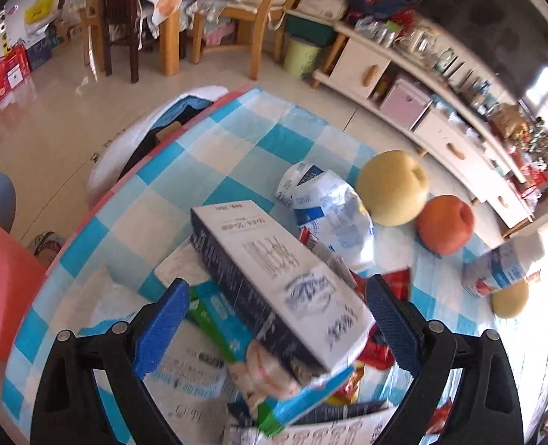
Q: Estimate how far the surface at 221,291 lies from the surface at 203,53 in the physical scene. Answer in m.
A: 1.611
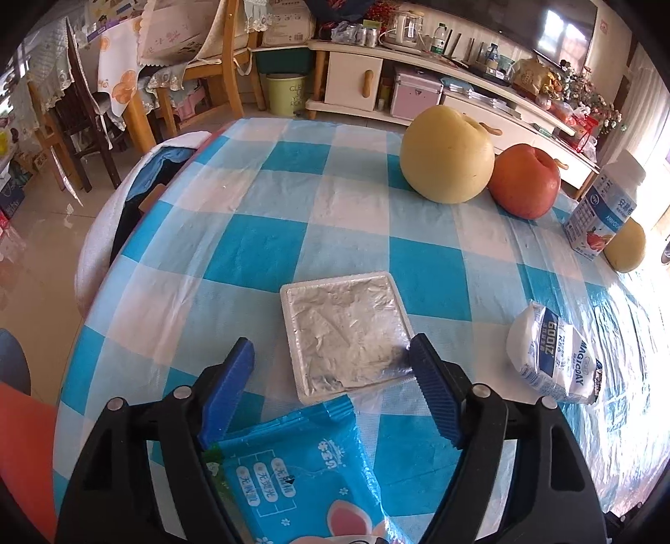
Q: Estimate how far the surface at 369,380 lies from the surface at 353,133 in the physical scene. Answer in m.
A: 0.247
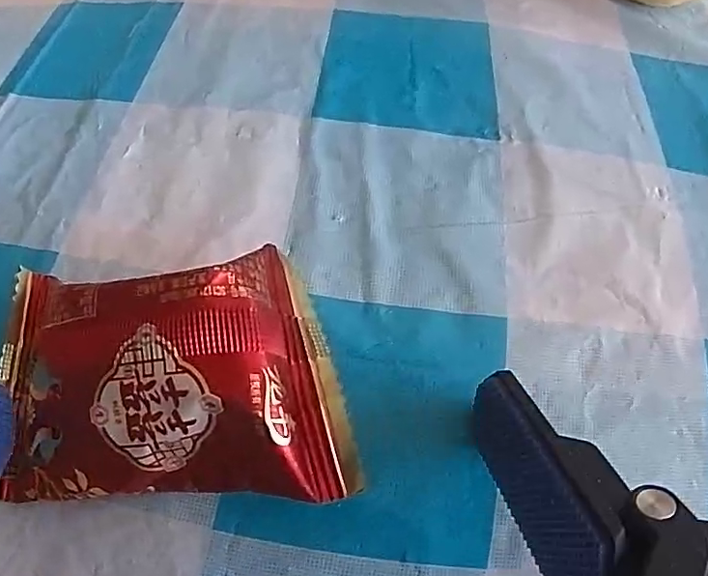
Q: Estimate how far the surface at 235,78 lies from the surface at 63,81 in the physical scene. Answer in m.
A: 0.059
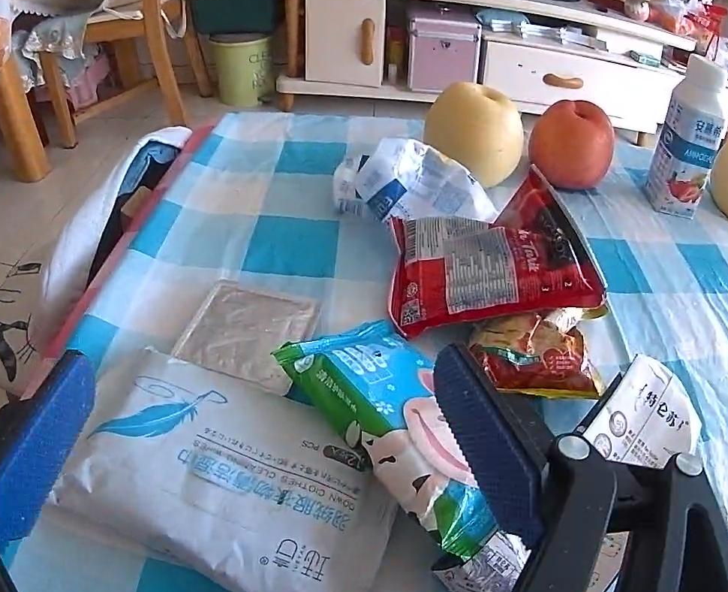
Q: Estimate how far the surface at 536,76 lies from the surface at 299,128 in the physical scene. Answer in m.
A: 1.162
